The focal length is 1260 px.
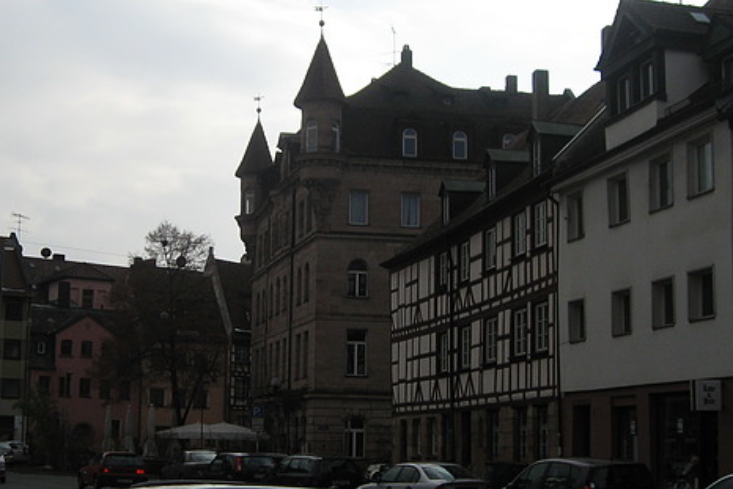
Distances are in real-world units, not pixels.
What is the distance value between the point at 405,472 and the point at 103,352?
4170cm

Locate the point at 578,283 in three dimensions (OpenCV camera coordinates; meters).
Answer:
(5.91, 1.11, 35.79)

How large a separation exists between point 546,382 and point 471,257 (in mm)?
7884

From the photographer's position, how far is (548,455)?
3716 centimetres

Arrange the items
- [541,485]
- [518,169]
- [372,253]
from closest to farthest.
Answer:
[541,485] → [518,169] → [372,253]

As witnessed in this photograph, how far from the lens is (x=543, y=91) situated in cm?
6845

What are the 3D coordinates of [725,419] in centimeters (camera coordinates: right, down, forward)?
(790, 385, 2827)

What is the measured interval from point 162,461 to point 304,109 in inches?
878

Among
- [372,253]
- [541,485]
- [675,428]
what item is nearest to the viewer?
[541,485]

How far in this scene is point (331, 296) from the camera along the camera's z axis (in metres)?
65.9

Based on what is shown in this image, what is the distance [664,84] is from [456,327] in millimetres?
15521

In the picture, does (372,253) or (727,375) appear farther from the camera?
(372,253)

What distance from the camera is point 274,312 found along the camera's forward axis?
7490 cm

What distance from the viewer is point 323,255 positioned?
217 feet

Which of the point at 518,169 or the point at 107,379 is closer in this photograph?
the point at 518,169

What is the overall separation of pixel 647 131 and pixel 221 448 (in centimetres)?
4583

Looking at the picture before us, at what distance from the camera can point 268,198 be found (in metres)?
77.5

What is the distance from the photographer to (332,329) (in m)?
65.8

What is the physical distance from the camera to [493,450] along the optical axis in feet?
137

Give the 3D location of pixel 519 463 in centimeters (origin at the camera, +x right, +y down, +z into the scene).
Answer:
(450, 643, 3729)

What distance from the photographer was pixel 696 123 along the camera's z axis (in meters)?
29.8

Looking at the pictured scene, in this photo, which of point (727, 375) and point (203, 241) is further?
point (203, 241)

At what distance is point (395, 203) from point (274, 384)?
1195cm
